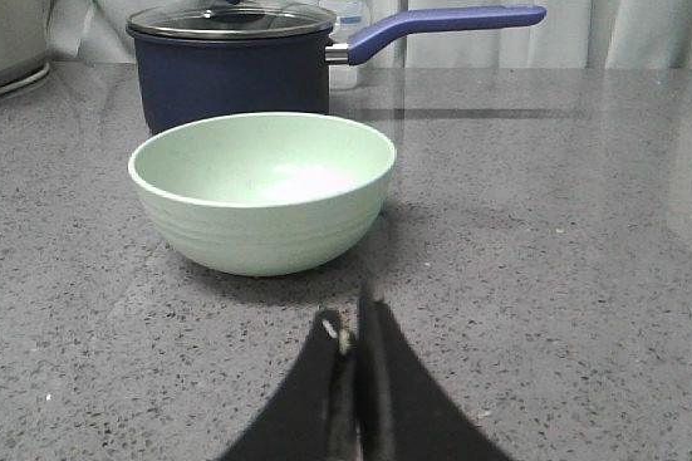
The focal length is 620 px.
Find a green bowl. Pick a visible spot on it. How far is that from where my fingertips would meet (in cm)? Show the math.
Where the fingertips would meet: at (358, 354), depth ≈ 11.7 cm
Green bowl: at (261, 192), depth ≈ 37.7 cm
Forward = object depth − fingertip depth = 37.7 − 11.7 = 26.0 cm
Right of the fingertips ≈ -5.2 cm
Down from the fingertips ≈ -2.7 cm
Distance = √(forward² + right² + down²) = √(26.0² + (-5.2)² + (-2.7)²) = 26.7 cm
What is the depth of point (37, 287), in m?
0.304
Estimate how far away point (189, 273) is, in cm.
31.5
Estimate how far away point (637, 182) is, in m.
0.418
